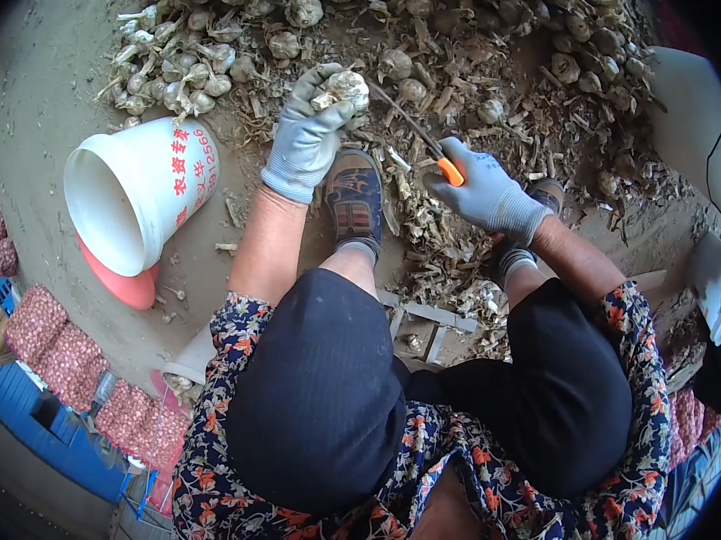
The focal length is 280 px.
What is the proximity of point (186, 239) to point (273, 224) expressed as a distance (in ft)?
1.523

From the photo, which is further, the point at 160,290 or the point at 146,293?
the point at 160,290

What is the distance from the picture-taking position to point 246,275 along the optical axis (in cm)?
28.8

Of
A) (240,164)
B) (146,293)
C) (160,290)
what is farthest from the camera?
(160,290)

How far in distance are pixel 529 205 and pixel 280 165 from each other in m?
0.257

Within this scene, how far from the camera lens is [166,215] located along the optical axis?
13.35 inches

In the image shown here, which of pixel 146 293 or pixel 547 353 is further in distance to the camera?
pixel 146 293

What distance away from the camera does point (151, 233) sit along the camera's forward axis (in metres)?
0.312

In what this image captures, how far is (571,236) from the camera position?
21.7 centimetres

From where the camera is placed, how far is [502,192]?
240 mm

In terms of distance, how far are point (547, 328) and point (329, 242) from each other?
0.418 m

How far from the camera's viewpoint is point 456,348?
704mm

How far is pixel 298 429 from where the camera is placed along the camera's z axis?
0.439 feet

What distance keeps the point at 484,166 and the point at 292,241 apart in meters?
0.224

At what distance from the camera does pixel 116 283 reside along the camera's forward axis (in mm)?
563

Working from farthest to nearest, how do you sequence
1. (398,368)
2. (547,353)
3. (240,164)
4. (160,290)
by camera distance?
(160,290), (240,164), (398,368), (547,353)

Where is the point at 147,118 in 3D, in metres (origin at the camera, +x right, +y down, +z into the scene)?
(-0.454, -0.339, 0.402)

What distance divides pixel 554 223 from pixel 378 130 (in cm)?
29.5

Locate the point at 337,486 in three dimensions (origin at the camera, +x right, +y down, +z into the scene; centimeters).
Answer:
(-1.1, 12.5, 12.3)

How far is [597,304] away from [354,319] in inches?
9.67

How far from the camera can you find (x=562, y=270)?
0.228m

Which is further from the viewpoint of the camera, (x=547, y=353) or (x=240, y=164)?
(x=240, y=164)

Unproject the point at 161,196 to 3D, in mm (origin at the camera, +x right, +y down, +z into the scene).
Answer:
(-286, -111, 316)
